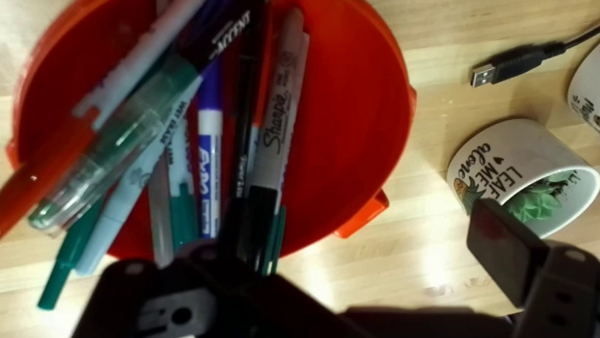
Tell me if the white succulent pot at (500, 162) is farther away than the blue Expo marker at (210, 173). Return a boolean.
True
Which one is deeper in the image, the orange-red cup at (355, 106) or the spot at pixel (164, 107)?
The orange-red cup at (355, 106).
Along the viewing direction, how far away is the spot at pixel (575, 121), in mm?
309 mm.
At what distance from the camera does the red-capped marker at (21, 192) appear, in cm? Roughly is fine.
12 cm.
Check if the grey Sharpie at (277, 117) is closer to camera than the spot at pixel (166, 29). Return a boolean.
False
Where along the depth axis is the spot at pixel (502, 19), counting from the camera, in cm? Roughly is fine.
23 cm.
